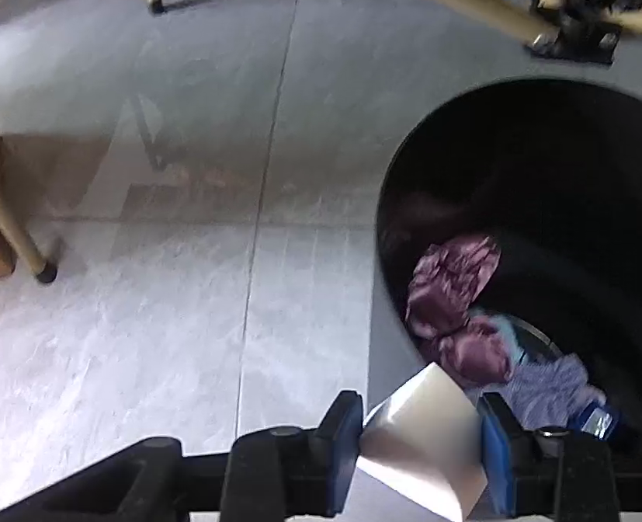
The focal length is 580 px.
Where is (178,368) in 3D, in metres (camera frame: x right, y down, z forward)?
(-0.128, 0.094, 0.502)

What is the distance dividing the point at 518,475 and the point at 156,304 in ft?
1.568

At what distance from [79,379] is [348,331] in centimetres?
25.5

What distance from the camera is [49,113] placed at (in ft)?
2.168

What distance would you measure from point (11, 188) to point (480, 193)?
52.7 centimetres

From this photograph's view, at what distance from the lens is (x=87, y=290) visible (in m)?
0.541

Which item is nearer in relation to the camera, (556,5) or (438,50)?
(556,5)

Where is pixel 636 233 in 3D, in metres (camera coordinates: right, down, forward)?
(0.210, -0.019, 0.348)

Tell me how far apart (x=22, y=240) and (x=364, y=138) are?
371 mm

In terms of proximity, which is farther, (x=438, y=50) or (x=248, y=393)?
(x=438, y=50)

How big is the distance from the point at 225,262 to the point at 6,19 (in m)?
0.611

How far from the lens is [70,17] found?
2.489ft

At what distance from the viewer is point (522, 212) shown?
0.392 m

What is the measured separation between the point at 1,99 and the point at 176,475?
30.05 inches

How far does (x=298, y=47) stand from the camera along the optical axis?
705mm

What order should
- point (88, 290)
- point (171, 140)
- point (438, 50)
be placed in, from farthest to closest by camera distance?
1. point (438, 50)
2. point (171, 140)
3. point (88, 290)

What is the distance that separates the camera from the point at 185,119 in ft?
2.120

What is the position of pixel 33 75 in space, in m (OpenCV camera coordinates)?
(-0.403, -0.247, 0.699)

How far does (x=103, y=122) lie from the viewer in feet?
2.128

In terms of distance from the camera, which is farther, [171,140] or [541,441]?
[171,140]

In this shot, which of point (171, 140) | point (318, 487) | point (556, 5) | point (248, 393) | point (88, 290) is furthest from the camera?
point (171, 140)

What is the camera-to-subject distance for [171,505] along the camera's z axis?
83 millimetres

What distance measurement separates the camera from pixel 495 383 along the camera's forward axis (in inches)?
15.16
